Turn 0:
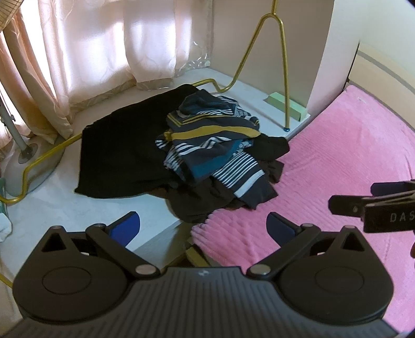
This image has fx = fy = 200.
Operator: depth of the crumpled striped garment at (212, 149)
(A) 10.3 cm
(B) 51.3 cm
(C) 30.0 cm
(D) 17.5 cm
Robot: B
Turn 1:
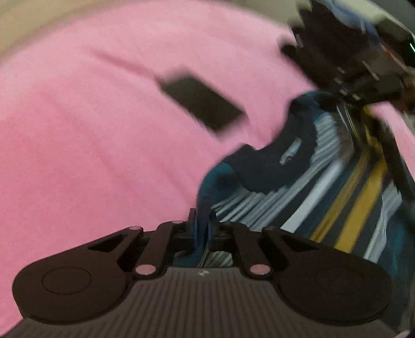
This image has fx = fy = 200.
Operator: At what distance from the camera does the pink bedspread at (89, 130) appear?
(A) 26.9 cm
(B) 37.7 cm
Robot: A
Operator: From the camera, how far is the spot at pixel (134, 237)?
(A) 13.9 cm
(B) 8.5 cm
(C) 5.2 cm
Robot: B
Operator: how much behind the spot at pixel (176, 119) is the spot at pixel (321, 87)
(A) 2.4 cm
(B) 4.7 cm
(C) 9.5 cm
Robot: C
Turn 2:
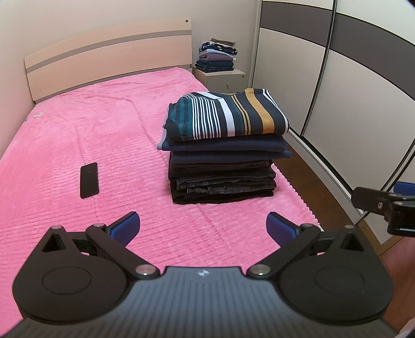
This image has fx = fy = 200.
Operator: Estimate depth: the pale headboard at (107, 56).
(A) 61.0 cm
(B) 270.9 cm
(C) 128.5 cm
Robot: C
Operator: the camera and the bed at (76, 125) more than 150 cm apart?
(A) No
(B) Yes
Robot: A
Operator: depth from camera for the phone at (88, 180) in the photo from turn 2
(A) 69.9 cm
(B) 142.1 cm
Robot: A
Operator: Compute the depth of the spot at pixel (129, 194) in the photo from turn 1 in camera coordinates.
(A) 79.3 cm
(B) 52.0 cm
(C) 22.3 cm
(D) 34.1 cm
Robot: C
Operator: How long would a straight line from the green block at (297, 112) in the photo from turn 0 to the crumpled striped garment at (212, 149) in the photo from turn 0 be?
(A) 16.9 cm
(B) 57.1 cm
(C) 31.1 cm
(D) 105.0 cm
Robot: B
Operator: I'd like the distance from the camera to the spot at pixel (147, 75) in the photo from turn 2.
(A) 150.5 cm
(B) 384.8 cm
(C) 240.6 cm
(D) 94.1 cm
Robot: A
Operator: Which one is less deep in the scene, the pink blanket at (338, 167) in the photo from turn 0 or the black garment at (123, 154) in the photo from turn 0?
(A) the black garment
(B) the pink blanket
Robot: A
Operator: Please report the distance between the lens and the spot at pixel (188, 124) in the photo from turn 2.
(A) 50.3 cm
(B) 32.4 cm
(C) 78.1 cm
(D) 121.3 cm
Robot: A
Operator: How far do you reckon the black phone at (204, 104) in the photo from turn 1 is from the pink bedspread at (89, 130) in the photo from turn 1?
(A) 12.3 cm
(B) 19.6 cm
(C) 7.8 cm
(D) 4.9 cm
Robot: B
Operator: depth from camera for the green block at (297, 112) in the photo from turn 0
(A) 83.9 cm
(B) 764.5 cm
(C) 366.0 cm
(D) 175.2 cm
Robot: A
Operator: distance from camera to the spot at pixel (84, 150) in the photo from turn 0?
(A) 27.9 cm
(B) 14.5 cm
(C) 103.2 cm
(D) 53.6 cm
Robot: D
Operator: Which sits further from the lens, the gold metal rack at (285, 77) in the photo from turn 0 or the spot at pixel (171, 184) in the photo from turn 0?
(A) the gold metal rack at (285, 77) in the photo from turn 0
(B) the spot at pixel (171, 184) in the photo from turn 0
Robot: A
